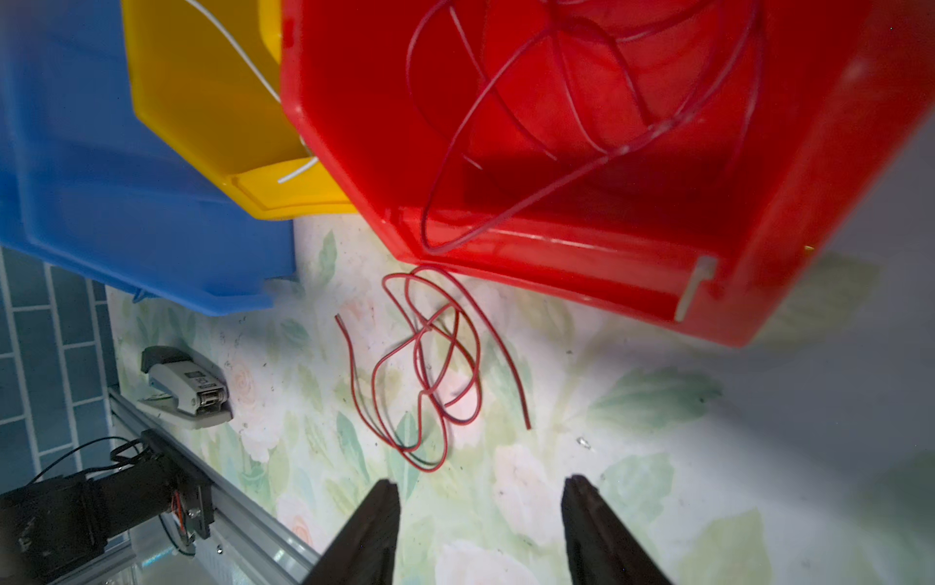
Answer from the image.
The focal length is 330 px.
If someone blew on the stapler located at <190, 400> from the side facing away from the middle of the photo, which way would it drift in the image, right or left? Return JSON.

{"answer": "right"}

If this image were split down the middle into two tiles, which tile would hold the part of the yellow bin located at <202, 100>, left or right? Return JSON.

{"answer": "left"}

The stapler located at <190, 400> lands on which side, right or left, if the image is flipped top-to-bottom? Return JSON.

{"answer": "left"}

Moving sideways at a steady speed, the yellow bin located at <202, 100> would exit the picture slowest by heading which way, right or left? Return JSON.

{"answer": "right"}

